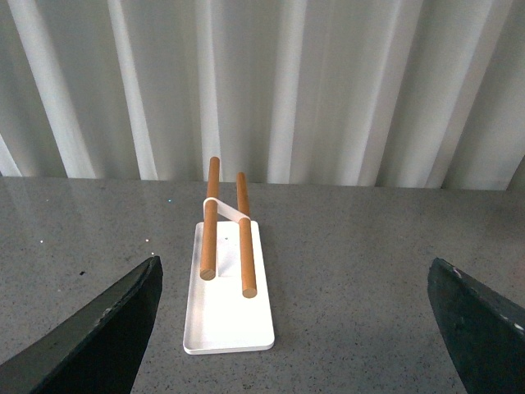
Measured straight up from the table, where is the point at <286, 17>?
Its height is 33.2 centimetres.

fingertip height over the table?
The tips are 28.2 centimetres up.

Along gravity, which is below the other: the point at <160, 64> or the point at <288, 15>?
The point at <160, 64> is lower.

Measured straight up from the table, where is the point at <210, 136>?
Its height is 11.0 centimetres.

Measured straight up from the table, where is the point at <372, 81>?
Its height is 23.4 centimetres.

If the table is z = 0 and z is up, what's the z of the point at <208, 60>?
It's 25.9 centimetres up.

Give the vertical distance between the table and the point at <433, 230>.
It's 0.0 centimetres up.

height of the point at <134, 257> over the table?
It's 0.0 centimetres up.

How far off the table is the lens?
It's 35.3 centimetres up.

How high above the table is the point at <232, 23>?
It's 31.9 centimetres up.

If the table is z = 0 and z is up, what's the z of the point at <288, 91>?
It's 21.0 centimetres up.

